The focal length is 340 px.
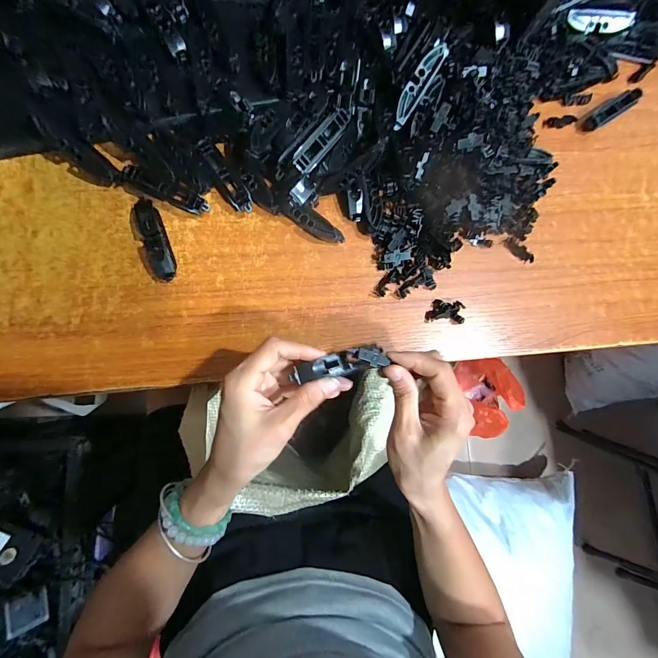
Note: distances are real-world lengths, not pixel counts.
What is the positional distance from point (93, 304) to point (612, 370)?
1.05 metres

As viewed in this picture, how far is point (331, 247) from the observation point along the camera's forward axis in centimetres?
34.4

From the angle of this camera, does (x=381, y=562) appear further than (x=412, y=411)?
Yes

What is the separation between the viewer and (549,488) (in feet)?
2.76

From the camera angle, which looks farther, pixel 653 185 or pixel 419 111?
pixel 653 185

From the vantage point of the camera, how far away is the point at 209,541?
27.0 centimetres

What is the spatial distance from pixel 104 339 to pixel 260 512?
236mm

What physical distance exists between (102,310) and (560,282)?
1.532ft

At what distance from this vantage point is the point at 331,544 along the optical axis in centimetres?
38.6

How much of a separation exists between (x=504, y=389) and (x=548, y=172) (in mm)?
509

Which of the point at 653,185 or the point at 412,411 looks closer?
the point at 412,411

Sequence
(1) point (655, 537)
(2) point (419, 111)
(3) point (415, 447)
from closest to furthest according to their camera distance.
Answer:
1. (3) point (415, 447)
2. (2) point (419, 111)
3. (1) point (655, 537)

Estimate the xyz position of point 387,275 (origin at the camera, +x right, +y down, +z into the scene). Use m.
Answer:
(0.059, -0.055, 0.342)

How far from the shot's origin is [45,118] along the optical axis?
0.30 m

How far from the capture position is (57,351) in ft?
0.99

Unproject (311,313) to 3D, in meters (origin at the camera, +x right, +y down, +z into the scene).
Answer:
(-0.017, -0.015, 0.333)

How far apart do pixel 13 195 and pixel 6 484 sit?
1.689 ft

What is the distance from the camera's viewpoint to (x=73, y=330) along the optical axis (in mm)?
306

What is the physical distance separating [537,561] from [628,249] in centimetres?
71.9

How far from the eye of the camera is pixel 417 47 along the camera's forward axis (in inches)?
13.06

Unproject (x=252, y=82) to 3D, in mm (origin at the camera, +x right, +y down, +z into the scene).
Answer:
(-72, -233, 320)

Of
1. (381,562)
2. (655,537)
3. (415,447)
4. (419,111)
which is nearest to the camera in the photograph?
(415,447)

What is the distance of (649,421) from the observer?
108.3 cm
